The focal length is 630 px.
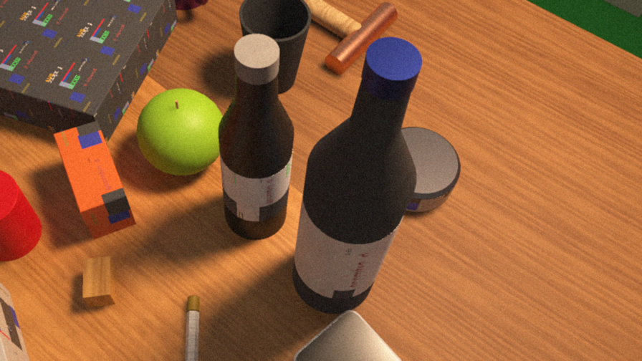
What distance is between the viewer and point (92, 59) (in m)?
0.623

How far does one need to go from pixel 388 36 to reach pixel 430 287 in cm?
31.7

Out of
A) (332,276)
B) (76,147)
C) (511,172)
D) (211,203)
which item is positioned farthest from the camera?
(511,172)

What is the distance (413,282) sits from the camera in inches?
23.37

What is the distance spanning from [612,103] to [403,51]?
0.494 m

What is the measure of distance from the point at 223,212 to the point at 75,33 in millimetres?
238

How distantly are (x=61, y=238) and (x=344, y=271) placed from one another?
0.277 meters

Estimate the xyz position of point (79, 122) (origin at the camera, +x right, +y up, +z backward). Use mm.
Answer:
(-233, 56, -610)

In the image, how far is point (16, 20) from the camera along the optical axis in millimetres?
640

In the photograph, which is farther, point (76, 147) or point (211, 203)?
point (211, 203)

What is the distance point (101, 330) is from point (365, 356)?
22.9 centimetres

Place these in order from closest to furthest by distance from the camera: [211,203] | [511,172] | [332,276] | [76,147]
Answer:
[332,276] < [76,147] < [211,203] < [511,172]

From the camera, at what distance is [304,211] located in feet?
1.493

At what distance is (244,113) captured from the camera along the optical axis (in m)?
0.454

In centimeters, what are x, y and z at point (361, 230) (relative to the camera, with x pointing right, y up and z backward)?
(2.7, -3.3, -42.3)

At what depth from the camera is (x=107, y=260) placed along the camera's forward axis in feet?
1.808

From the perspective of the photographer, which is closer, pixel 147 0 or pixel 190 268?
pixel 190 268

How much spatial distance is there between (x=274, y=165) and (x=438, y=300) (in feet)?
0.702

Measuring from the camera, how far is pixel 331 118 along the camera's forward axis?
68.2 centimetres

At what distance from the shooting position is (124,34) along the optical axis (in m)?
0.644

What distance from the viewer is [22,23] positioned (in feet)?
2.096

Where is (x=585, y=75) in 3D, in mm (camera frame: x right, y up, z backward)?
(313, 125, -748)
